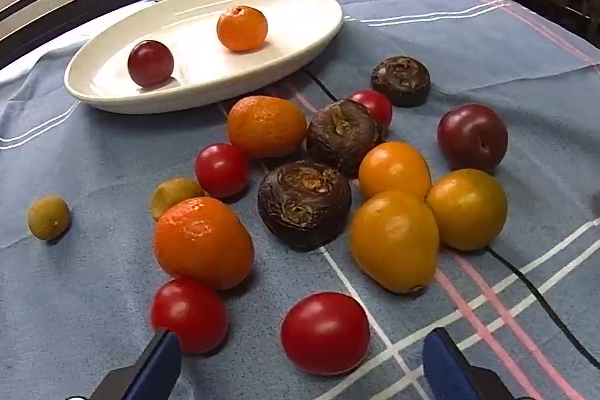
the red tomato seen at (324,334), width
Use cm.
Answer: roughly 3.1 cm
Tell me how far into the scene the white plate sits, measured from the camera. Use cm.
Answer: roughly 31.4 cm
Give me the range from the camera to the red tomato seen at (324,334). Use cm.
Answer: roughly 12.0 cm
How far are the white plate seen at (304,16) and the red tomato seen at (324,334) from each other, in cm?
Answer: roughly 31.6 cm
